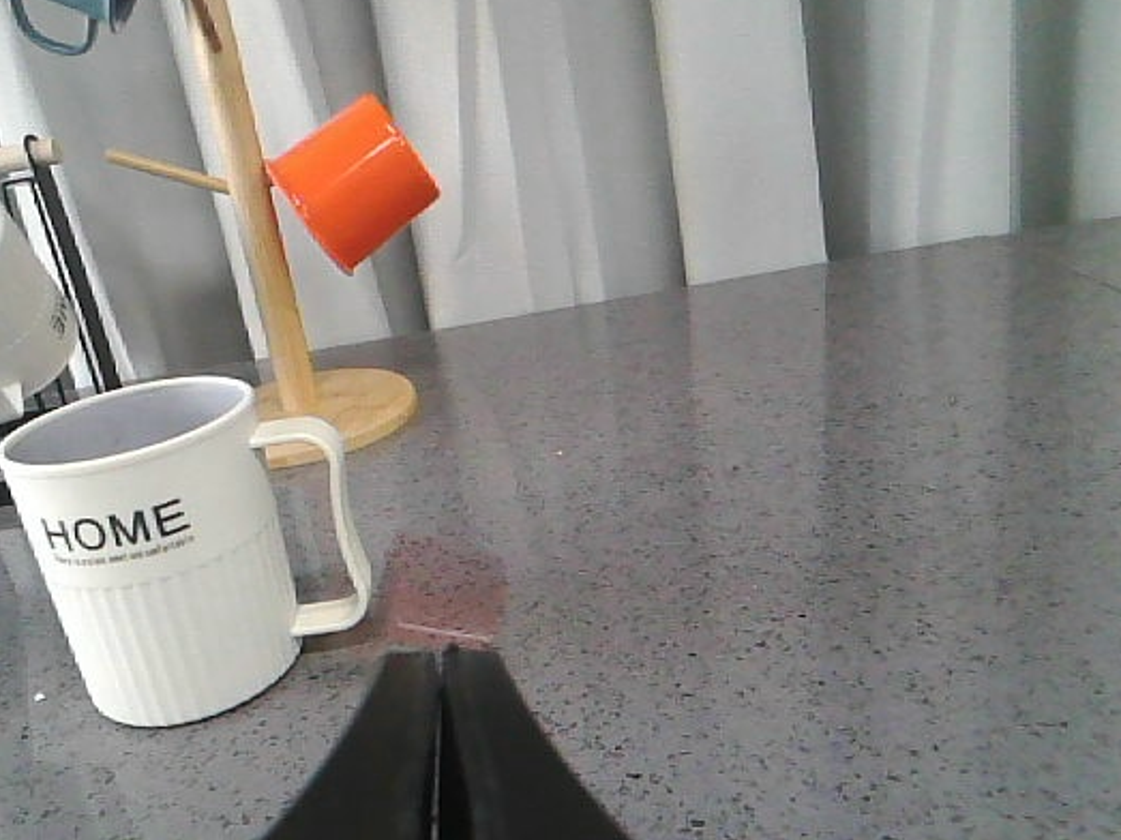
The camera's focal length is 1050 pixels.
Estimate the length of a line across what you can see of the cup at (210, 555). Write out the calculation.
Actual span ≈ 11.8 cm
Edges: (143, 384), (263, 689)
Span in pixels = sqrt((263 - 143)^2 + (689 - 384)^2) = 328 px
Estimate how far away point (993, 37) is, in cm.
66.2
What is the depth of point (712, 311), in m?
0.676
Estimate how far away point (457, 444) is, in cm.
54.4
